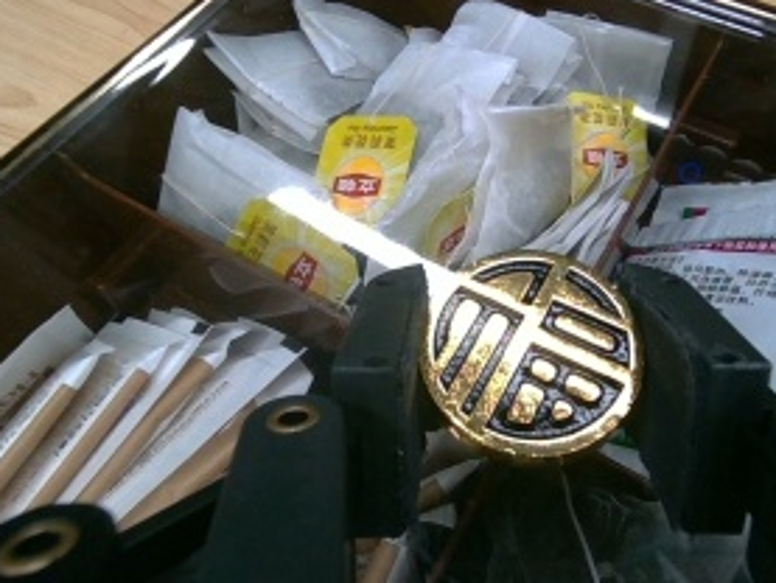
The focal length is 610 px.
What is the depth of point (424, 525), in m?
0.105
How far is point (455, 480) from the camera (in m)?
0.108
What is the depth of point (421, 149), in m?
0.150
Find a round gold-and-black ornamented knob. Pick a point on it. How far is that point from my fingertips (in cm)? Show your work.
Where the fingertips would meet: pixel (517, 304), depth ≈ 11.2 cm
Round gold-and-black ornamented knob: pixel (530, 360), depth ≈ 8.7 cm
Forward = object depth - fingertip depth = 8.7 - 11.2 = -2.5 cm
Right of the fingertips ≈ 0.0 cm
Down from the fingertips ≈ 0.6 cm
Distance = √(forward² + right² + down²) = √((-2.5)² + 0.0² + 0.6²) = 2.6 cm
